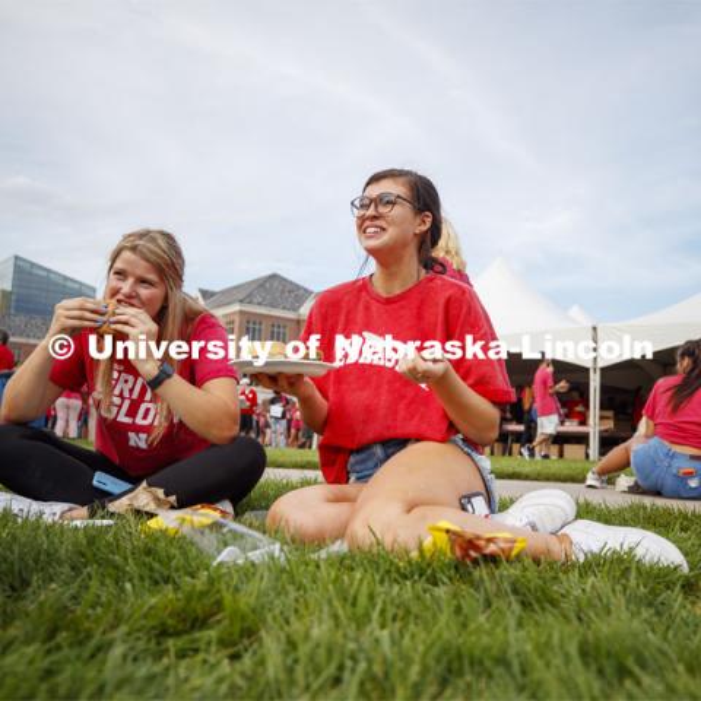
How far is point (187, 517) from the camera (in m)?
1.923
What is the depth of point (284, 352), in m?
2.385
